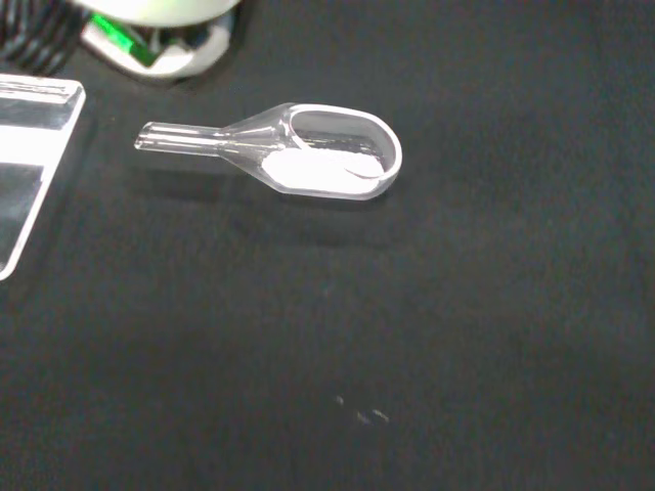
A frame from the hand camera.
* **the spot at pixel (x=130, y=226) distance from viewpoint:** 25 cm
* **measured depth of the spot at pixel (x=393, y=462):** 21 cm
* **the spot at pixel (x=33, y=423) z-depth:** 21 cm
